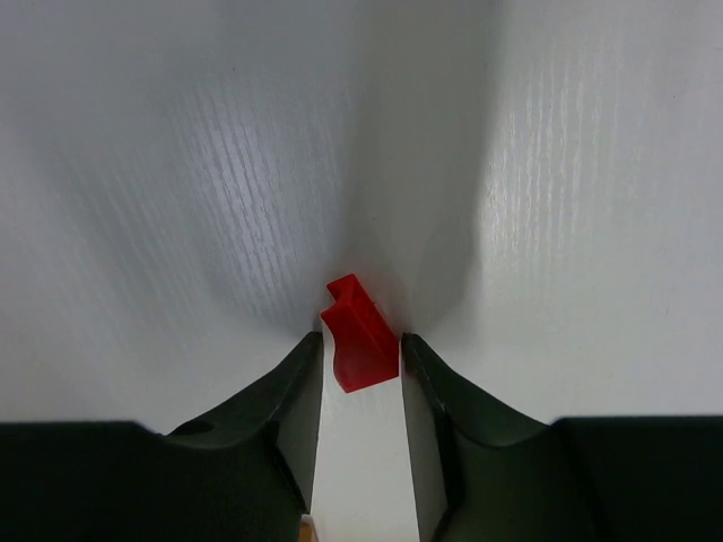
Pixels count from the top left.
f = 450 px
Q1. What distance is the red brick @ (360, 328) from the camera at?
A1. Looking through the camera, the red brick @ (360, 328) is about 13.2 cm away.

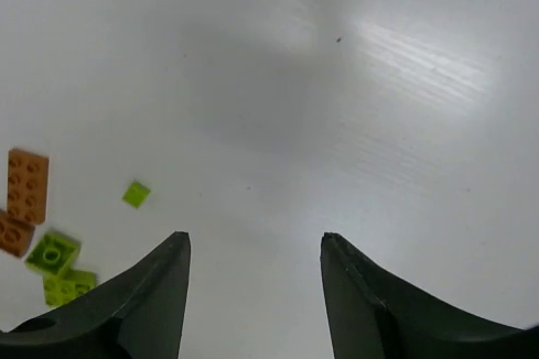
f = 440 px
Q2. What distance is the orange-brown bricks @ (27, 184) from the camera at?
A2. Looking through the camera, the orange-brown bricks @ (27, 184) is about 36.6 cm away.

